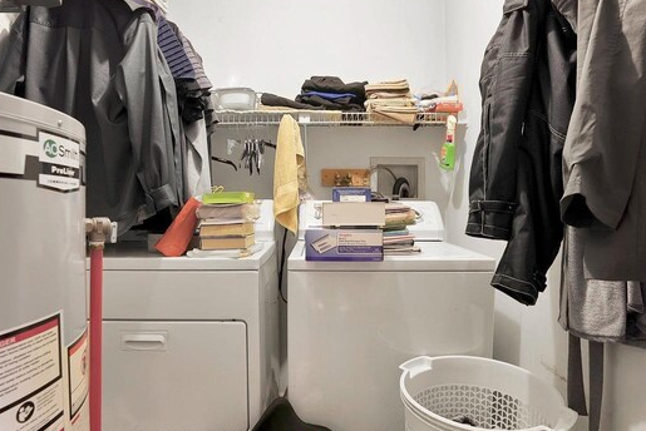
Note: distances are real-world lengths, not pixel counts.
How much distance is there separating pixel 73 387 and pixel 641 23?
1.03 m

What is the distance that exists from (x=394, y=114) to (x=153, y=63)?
3.64ft

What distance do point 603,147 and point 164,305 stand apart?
118cm

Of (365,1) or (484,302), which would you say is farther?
(365,1)

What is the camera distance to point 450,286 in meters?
1.14

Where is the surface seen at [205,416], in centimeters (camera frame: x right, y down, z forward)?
(-37, 64, 112)

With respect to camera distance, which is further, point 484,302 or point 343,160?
point 343,160

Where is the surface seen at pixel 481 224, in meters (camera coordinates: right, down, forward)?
(0.40, 0.02, 0.88)

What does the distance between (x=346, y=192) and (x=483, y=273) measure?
600 millimetres

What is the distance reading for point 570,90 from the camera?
2.51 feet

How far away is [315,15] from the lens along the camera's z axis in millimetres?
2142

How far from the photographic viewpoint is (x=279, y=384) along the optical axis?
1.63 metres

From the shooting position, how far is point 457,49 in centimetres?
194

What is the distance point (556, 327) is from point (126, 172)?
155 centimetres

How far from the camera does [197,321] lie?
1.12m

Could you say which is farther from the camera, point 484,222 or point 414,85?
point 414,85

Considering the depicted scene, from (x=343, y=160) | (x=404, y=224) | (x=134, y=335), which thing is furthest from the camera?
(x=343, y=160)

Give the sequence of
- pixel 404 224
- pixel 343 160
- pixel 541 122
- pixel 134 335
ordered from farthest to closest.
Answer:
pixel 343 160 → pixel 404 224 → pixel 134 335 → pixel 541 122

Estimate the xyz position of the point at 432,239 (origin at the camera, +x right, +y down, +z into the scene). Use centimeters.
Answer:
(52, 12, 165)

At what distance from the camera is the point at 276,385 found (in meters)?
1.51

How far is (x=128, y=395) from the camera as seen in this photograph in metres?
1.12

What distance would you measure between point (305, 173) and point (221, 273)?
90cm

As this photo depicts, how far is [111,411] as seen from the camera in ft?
3.67
